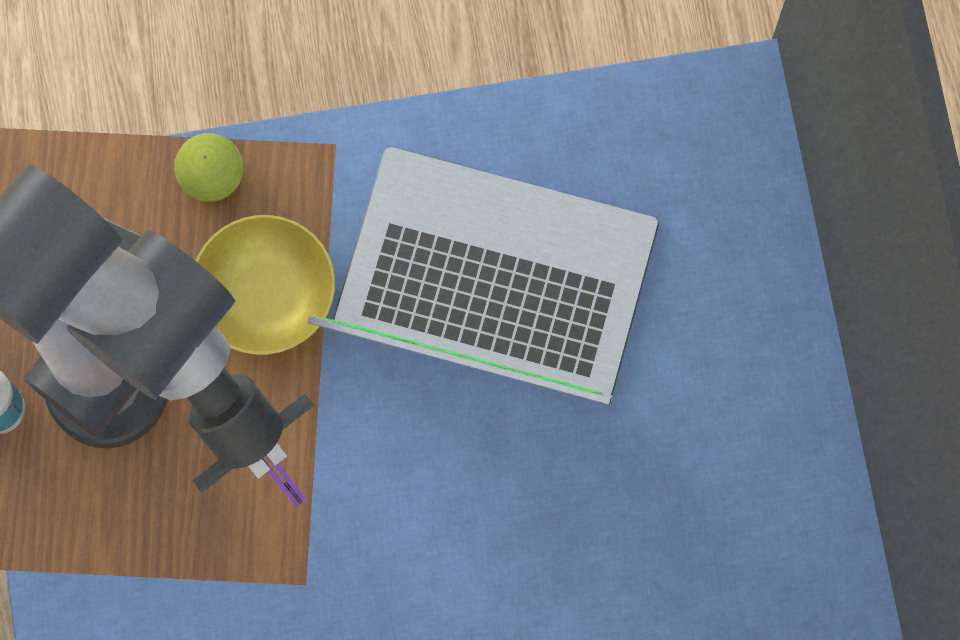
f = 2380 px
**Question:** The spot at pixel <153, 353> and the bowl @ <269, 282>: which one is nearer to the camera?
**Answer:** spot at pixel <153, 353>

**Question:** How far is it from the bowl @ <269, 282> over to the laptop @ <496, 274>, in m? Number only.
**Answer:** 0.25

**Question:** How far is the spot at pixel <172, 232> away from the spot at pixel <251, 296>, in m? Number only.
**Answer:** 0.12

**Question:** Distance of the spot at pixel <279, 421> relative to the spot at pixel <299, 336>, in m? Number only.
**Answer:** 0.44

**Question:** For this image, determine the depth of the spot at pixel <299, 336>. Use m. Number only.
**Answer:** 2.63

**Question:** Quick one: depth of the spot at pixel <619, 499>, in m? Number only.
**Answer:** 2.61

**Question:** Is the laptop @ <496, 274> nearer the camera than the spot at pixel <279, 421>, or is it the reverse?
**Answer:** spot at pixel <279, 421>

